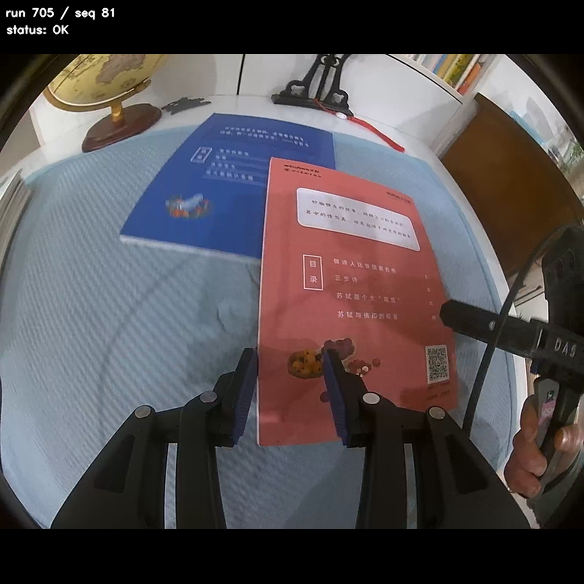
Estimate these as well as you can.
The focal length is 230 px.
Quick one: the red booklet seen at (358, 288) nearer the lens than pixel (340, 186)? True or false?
True

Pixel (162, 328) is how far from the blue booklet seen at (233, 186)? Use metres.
0.120 metres

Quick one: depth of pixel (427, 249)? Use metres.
0.185 metres

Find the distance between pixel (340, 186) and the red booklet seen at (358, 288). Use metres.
0.100 metres

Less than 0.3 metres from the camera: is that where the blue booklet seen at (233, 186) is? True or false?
True

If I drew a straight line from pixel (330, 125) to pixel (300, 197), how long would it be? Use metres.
0.231 metres

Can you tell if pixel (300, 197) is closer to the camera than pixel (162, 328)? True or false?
False

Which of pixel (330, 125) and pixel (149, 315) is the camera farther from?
Pixel (330, 125)

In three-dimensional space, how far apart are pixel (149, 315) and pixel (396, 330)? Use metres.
0.161 metres

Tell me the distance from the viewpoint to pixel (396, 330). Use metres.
0.143 metres

